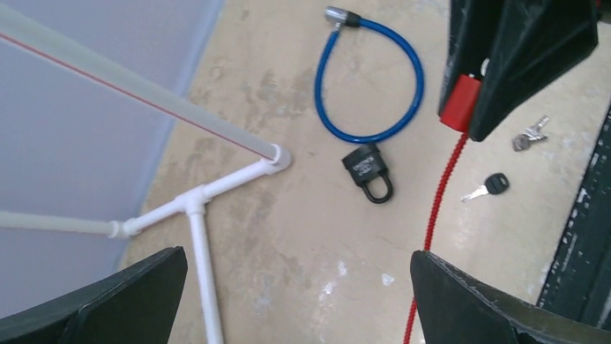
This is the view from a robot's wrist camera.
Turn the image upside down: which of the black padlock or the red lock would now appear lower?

the red lock

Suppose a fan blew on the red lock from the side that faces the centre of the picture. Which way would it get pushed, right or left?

right

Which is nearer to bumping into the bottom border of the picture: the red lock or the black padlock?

the black padlock

